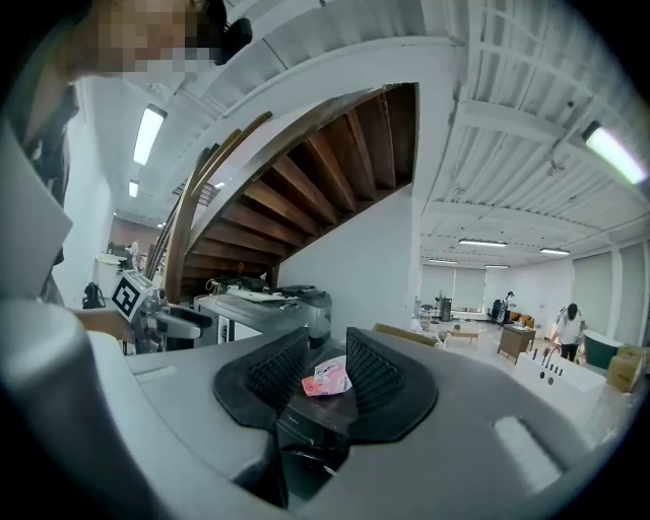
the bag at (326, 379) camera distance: 0.46 metres.
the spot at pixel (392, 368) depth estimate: 0.06 metres.
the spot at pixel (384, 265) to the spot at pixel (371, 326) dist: 0.72 metres.
